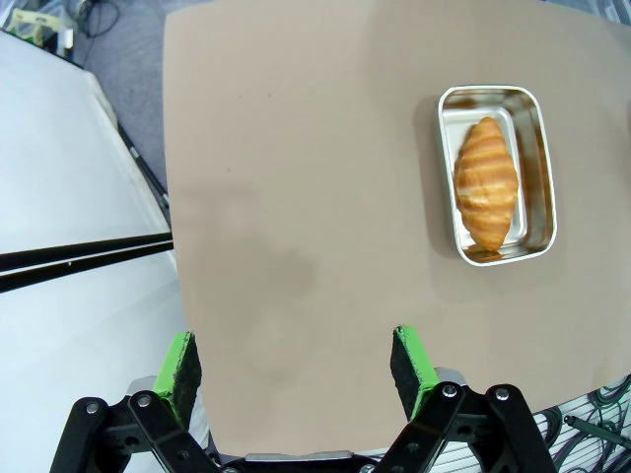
how far away is the uncovered container seen at (499, 175) from the camera in this shot
(Unit: inches)

~13.5 in

Which of the surface at (143, 168) and the surface at (133, 325) is the camera farther from?

the surface at (143, 168)

I'd like to know the distance between the uncovered container seen at (499, 175) and the surface at (80, 314). (Unit: inches)

~36.3 in

distance from camera to the surface at (93, 135)? (Unit: inches)

~43.8 in

Estimate the distance from the camera to the surface at (496, 205). (Unit: inches)

~13.8 in

Estimate depth: the surface at (80, 314). (Unit: inches)

~29.6 in

